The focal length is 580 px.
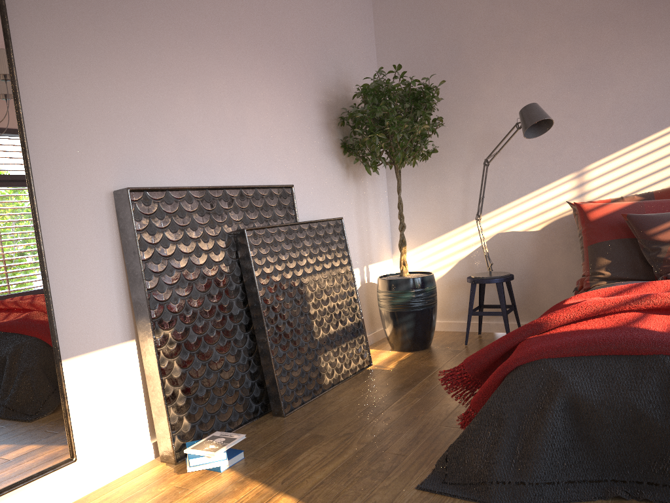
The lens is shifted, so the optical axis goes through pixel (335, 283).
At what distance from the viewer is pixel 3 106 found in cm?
212

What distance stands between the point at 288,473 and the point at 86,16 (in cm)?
209

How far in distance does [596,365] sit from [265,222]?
6.29ft

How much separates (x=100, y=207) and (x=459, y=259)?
2935mm

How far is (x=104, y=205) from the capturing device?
2.49 m

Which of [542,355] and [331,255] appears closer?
[542,355]

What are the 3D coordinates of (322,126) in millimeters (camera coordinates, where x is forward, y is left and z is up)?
(4002, 88, 1086)

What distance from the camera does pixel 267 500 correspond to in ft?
7.21

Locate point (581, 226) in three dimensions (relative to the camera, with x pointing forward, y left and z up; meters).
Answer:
(3.59, -1.53, 0.35)

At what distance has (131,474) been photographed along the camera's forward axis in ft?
8.34

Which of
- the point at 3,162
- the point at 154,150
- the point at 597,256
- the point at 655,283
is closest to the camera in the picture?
the point at 3,162

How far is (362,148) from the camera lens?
3.99 m

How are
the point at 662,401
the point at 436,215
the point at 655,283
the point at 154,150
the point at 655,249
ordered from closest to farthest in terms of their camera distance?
the point at 662,401 → the point at 655,283 → the point at 154,150 → the point at 655,249 → the point at 436,215

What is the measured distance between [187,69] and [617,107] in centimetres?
282

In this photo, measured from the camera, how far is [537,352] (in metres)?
2.22

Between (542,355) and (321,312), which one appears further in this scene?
(321,312)

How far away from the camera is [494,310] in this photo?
4545mm

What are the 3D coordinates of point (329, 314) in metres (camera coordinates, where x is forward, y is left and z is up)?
(3.60, 0.03, -0.19)

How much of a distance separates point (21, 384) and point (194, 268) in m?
0.93

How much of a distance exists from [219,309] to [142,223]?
1.98 ft

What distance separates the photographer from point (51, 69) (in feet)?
7.53

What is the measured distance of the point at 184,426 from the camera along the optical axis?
2678 mm

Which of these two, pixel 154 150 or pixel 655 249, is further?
pixel 655 249
